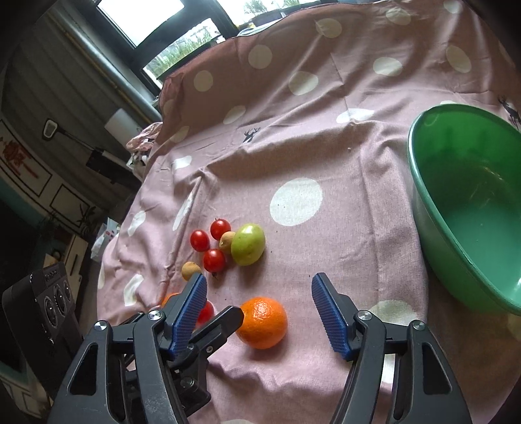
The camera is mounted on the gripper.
Operator: The orange at (264, 324) doesn't move, so does the yellow-green fruit at (225, 243) have to travel farther from the camera or closer to the camera to get to it?
Robot: Closer.
Operator: Does the green fruit at (248, 243) measure narrower than 20 millimetres?
Robot: No.
Operator: To be placed on the orange at (264, 324), does the green fruit at (248, 243) have to go down or up in the frame?
Robot: Down.
Operator: Moving the yellow-green fruit at (225, 243) toward the orange at (264, 324): up or down, as seen in the picture?
Robot: Down.
